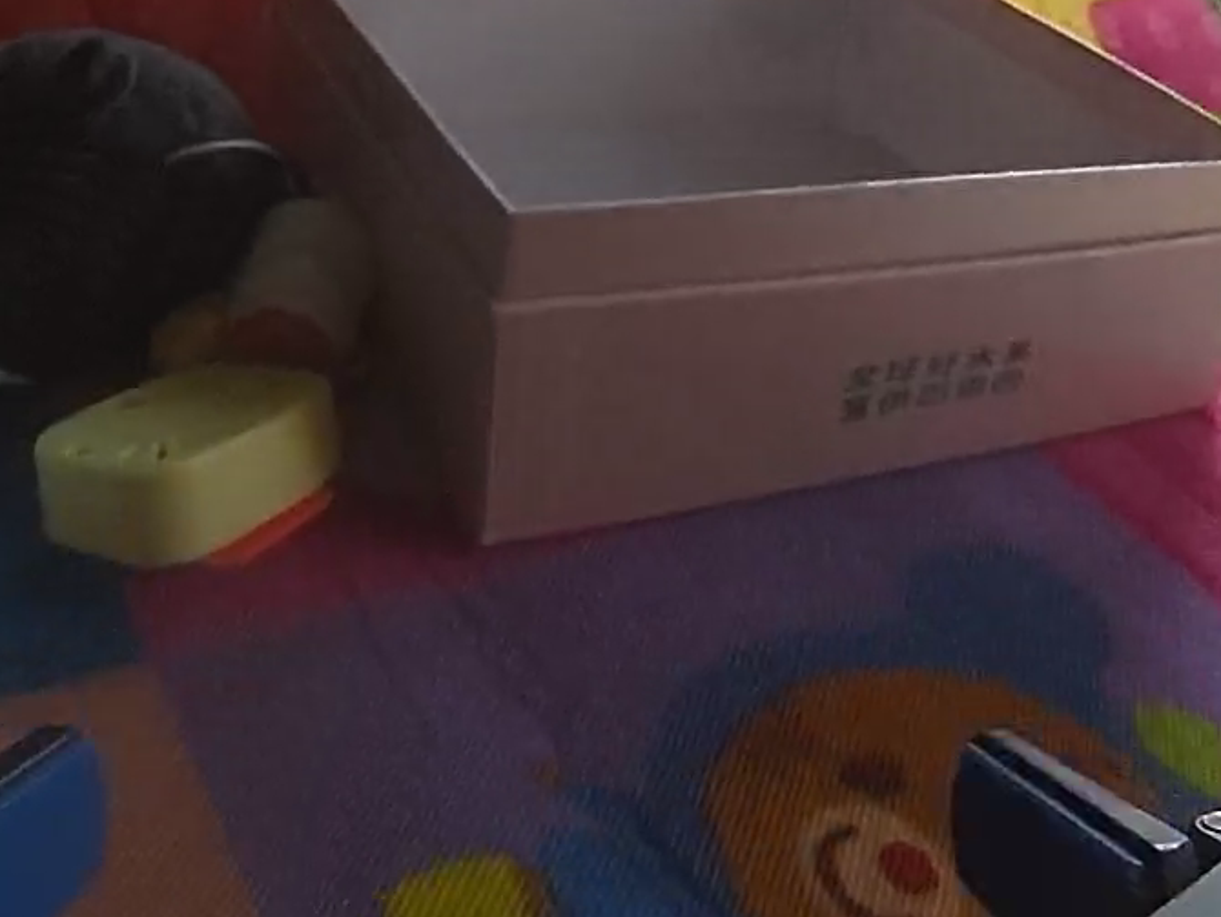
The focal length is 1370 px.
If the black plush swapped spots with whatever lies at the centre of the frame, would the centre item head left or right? Left.
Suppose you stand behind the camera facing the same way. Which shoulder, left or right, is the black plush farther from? Right.
